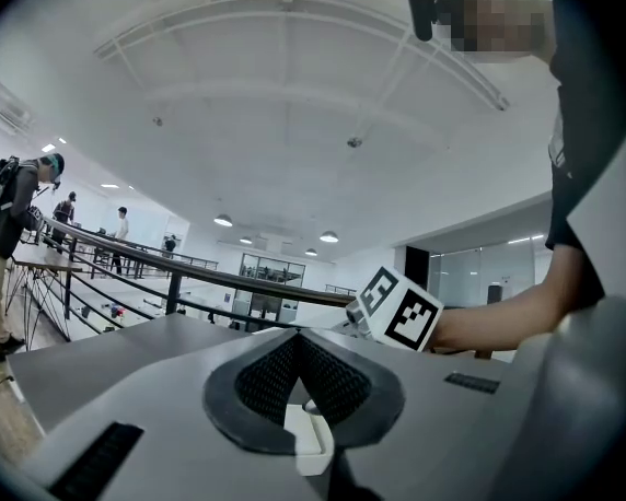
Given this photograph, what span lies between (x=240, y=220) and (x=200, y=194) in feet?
6.933

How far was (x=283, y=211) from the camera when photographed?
5924mm

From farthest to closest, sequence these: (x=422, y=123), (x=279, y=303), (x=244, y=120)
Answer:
(x=279, y=303) → (x=244, y=120) → (x=422, y=123)

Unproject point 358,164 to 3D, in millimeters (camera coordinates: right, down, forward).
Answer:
(995, -1841, 3283)

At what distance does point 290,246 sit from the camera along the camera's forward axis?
281.62 inches

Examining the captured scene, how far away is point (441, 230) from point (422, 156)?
1430 millimetres

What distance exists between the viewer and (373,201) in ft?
14.728

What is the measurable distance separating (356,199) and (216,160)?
12.954ft

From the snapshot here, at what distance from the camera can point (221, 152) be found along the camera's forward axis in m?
3.268

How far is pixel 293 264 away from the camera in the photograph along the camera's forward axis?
726.4 centimetres

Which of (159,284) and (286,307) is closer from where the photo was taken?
(159,284)

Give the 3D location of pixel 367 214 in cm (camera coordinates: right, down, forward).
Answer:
(166.7, -108.6, 492.4)

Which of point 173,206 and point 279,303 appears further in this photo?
point 279,303

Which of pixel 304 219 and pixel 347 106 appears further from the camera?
pixel 304 219

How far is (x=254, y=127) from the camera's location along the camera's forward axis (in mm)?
2605

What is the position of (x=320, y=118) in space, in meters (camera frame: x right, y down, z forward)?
(0.153, -2.190, 2.321)

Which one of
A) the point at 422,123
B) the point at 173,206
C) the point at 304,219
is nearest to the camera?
the point at 422,123

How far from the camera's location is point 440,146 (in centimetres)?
224.2

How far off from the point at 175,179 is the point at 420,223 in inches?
230.78

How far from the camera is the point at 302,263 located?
7.353 m

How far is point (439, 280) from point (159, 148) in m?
7.924

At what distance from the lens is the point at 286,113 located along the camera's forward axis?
227.8cm

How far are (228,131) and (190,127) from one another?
2.882ft
